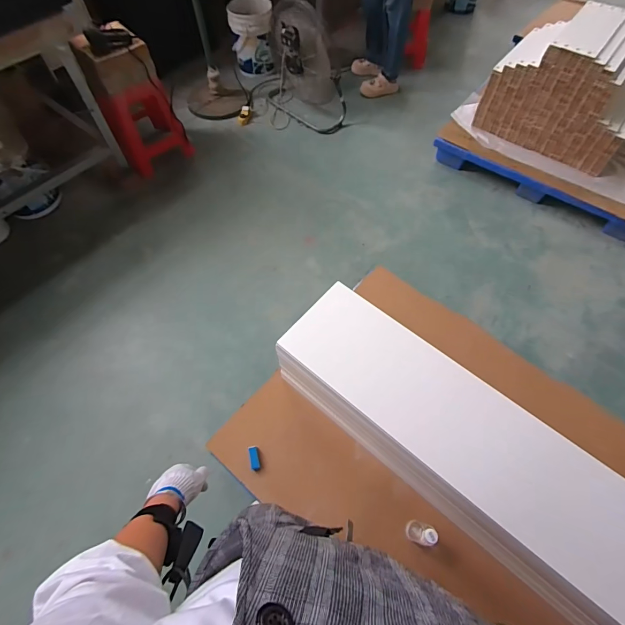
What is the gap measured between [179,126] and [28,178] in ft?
2.607

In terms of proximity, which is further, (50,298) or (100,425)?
(50,298)

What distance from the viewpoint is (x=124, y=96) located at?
175.6 cm

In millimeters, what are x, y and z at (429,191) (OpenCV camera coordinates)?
(695, -714, 2120)

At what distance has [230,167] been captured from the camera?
2.144 m

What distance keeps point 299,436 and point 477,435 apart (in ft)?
1.817

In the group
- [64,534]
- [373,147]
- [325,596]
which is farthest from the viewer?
[373,147]

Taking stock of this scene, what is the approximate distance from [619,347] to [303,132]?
83.64 inches

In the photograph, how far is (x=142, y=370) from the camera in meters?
1.511

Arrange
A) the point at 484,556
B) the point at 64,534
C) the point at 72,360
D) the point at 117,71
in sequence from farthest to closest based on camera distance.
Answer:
the point at 117,71, the point at 72,360, the point at 64,534, the point at 484,556

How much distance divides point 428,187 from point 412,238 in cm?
42.1

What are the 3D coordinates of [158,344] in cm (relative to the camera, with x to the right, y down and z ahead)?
(-66.4, 13.7, 154.2)

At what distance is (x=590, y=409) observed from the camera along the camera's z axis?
49.94 inches

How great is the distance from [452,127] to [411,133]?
24.1cm

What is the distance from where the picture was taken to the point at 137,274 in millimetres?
1711

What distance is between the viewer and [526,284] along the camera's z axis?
1749mm

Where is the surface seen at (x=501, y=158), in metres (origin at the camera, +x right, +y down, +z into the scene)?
(1.085, -0.885, 2.062)

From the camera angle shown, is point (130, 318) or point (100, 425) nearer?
point (100, 425)

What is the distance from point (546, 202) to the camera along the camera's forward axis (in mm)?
2070

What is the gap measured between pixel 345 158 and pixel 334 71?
46.7 centimetres

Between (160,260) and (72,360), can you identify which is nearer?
(72,360)

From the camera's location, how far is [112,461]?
4.473ft

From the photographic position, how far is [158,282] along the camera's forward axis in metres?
1.678
